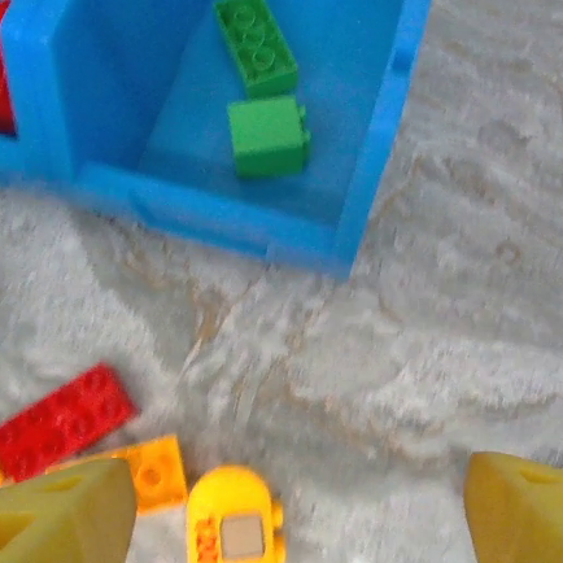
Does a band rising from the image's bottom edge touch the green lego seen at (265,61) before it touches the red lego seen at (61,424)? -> no
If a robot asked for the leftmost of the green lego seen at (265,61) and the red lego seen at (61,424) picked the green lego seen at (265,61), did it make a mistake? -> yes
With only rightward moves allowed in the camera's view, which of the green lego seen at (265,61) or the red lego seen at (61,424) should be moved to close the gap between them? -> the red lego
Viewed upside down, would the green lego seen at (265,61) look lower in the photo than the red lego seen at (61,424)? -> yes
